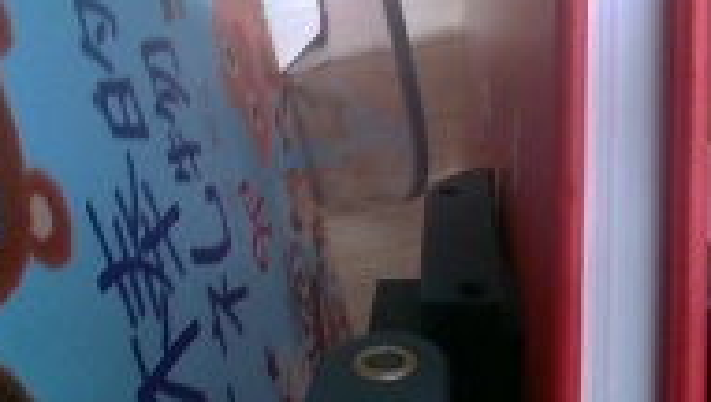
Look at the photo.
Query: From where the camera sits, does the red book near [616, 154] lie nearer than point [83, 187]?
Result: Yep
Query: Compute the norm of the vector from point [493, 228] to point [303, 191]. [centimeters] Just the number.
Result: 17.5
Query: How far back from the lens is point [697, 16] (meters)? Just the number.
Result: 0.065
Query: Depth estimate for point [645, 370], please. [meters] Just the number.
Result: 0.065
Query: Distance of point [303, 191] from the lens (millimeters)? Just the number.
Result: 273
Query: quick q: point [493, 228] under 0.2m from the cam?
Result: Yep
